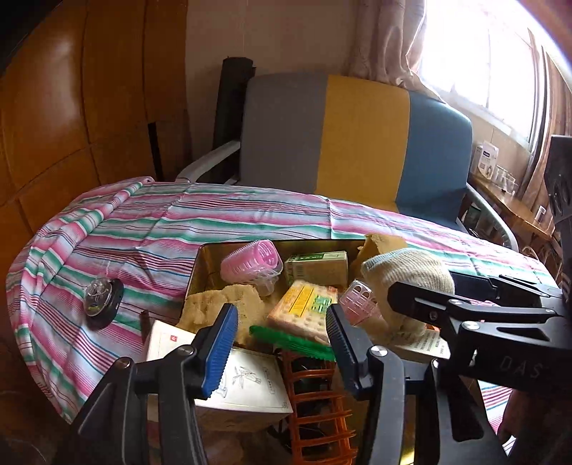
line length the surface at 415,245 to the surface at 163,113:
131.9 cm
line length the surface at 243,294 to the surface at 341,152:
86.7 cm
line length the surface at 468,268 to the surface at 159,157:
137.4 cm
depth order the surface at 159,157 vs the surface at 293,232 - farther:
the surface at 159,157
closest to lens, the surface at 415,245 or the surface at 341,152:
the surface at 415,245
